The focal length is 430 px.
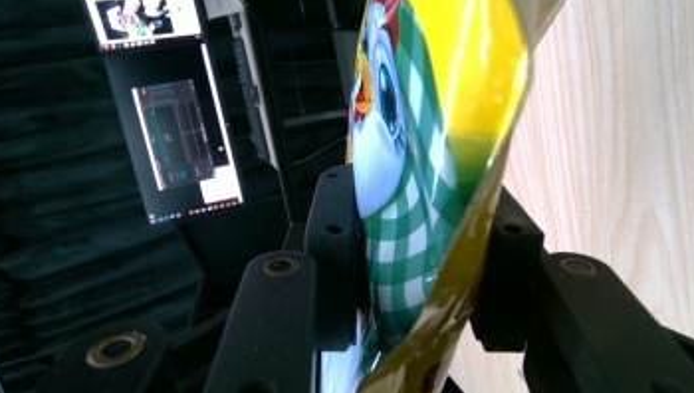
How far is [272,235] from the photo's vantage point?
6.449 feet

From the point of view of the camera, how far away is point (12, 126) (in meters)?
1.94

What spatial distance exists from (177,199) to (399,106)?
5.833 ft

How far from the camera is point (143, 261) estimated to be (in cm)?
209.8

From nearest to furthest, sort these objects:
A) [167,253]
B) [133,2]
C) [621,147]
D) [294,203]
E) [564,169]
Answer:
1. [621,147]
2. [564,169]
3. [294,203]
4. [133,2]
5. [167,253]

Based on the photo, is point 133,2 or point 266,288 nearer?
point 266,288

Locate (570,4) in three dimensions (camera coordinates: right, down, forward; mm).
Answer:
(130, -111, 241)

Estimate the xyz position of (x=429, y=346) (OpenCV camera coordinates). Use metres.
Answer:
(0.014, 0.026, 0.074)

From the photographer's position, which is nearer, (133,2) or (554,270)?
(554,270)

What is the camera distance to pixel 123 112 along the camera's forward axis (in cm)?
163.8

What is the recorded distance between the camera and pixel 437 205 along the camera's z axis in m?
0.06

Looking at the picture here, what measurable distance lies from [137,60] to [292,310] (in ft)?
5.84

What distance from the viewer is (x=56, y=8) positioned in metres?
1.89

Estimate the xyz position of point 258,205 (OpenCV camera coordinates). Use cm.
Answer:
(-37.9, 3.9, 189.3)

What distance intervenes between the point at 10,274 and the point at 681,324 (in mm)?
2496

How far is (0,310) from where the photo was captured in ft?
6.70

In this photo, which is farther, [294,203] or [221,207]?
[221,207]

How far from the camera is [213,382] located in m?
0.05

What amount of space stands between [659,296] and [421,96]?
239 mm

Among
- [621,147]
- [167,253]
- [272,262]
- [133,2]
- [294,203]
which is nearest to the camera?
[272,262]

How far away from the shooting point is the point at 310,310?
65 millimetres

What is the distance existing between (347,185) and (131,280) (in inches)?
90.12

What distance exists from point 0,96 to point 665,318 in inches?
94.64
